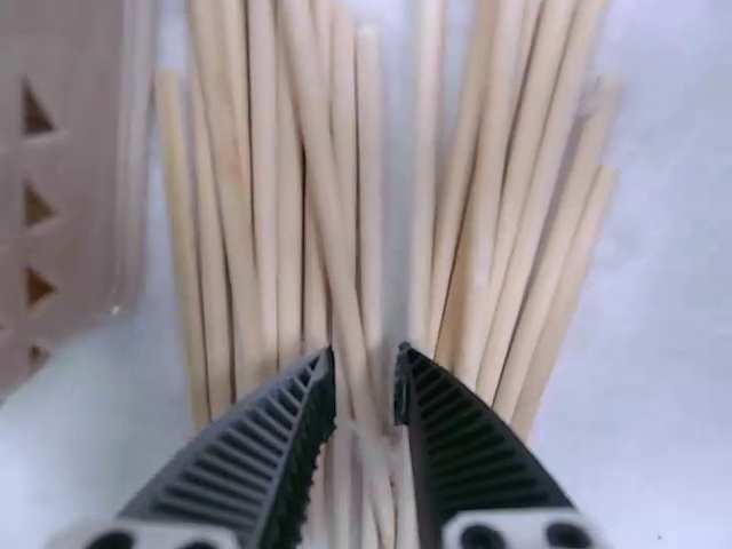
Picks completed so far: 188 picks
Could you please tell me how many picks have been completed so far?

So far, 188 picks have been completed.

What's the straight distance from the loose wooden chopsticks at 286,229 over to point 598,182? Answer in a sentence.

The segment joining the loose wooden chopsticks at 286,229 and point 598,182 has a length of 3 inches.

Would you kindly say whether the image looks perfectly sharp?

No, the image looks somewhat soft and blurry.

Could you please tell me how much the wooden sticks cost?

I'm sorry, but the price of the sticks can't be told from this photo.

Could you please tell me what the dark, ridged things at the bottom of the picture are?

The gripper's fingers.

